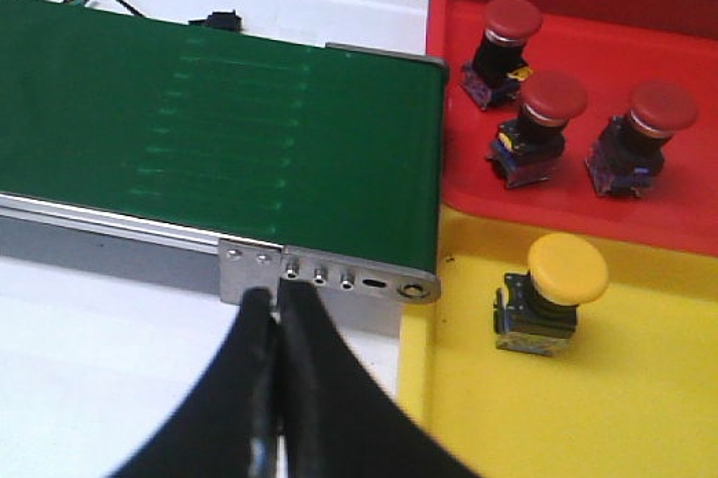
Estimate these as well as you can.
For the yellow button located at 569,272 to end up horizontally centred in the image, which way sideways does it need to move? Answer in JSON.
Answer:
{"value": "left"}
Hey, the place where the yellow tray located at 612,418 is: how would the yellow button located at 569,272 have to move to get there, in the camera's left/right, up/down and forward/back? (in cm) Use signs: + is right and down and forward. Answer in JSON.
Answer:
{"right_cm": 3.7, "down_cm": 8.3, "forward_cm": 3.4}
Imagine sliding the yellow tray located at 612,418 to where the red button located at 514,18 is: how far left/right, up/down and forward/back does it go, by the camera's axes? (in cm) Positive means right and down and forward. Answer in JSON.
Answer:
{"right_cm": -2.3, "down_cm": -22.9, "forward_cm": 8.1}
